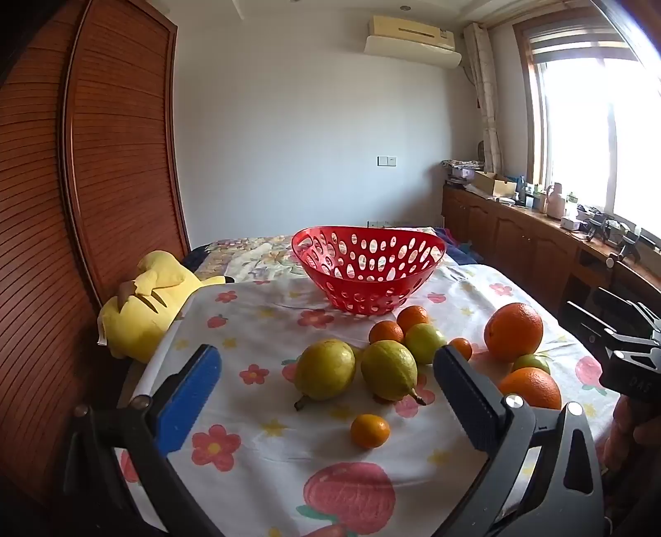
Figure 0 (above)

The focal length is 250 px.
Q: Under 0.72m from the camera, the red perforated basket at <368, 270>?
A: Yes
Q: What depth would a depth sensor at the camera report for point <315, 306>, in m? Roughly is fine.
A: That's 0.41m.
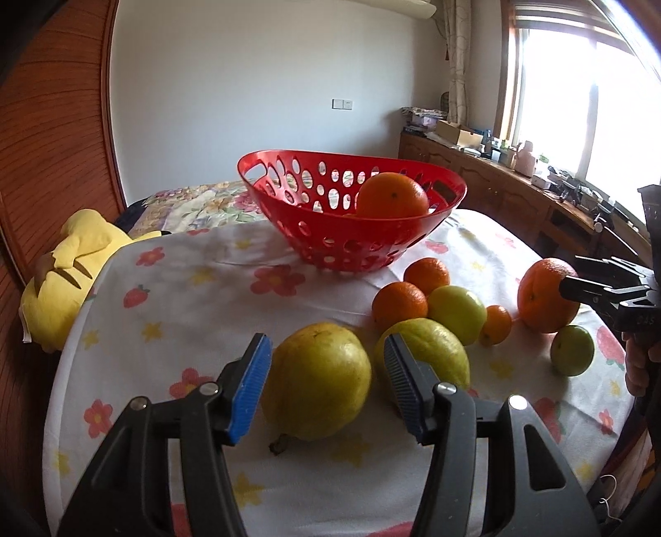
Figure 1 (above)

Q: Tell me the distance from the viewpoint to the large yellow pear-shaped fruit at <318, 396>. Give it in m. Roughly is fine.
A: The depth is 0.11m.
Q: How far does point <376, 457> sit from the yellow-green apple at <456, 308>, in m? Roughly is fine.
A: Around 0.12m.
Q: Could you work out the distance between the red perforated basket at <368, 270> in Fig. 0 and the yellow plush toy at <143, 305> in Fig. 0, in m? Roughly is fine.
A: I get 0.53m.
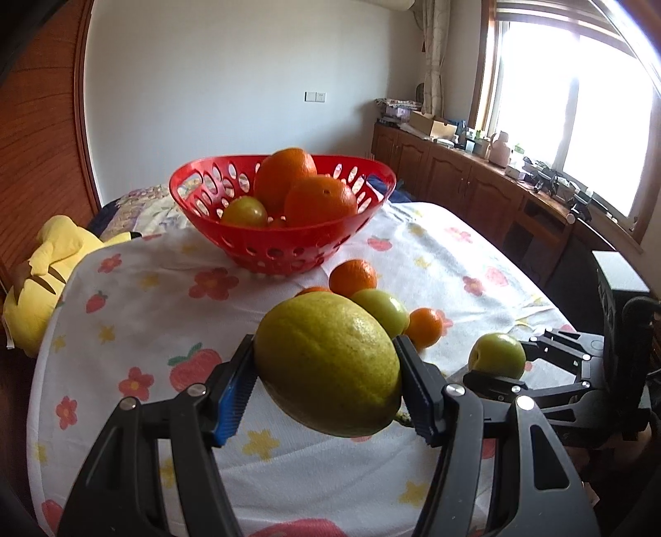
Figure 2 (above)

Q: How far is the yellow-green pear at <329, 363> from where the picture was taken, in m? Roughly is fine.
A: That's 0.08m.
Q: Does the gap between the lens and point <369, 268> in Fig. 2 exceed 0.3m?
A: No
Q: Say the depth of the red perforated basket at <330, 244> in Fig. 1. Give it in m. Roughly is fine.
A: Somewhere near 0.21m.
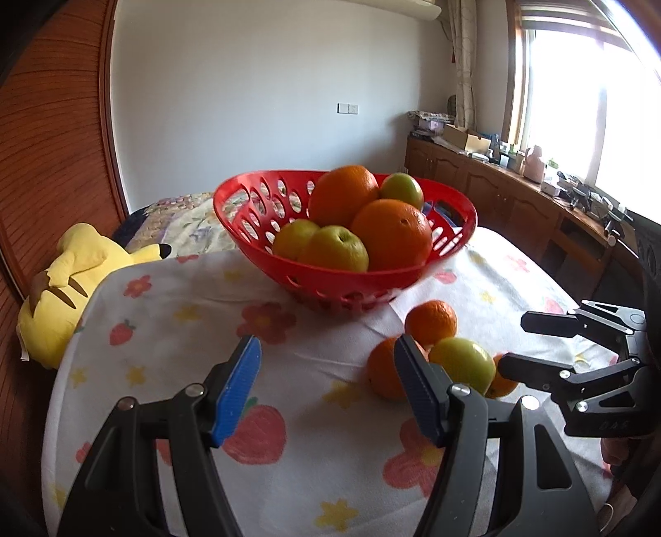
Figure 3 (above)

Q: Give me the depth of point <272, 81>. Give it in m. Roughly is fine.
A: Roughly 1.43m.
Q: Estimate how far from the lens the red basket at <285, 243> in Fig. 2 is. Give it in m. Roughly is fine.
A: I'd estimate 0.19m.
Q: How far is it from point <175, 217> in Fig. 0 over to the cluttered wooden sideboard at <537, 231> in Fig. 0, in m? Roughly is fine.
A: The distance is about 2.00m.
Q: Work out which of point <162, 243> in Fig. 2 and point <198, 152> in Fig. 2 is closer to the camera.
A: The nearer one is point <162, 243> in Fig. 2.
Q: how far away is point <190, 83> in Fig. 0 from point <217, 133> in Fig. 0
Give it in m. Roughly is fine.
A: ~0.60m
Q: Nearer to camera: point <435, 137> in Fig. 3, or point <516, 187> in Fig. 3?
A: It looks like point <516, 187> in Fig. 3 is nearer.
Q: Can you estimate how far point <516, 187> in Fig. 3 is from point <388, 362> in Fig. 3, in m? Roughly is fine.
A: It comes to 1.44m.
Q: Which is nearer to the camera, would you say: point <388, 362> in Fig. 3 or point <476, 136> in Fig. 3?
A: Point <388, 362> in Fig. 3 is the nearer one.
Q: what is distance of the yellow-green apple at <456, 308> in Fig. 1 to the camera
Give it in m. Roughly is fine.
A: It's roughly 0.17m from the lens.
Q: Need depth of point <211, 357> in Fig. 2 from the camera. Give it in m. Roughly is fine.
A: That's 0.18m.
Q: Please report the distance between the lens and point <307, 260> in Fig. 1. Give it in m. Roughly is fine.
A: About 0.27m from the camera.
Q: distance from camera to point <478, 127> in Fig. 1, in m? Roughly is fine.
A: Its depth is about 1.52m.
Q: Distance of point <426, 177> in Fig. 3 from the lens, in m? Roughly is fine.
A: Estimated at 1.84m.
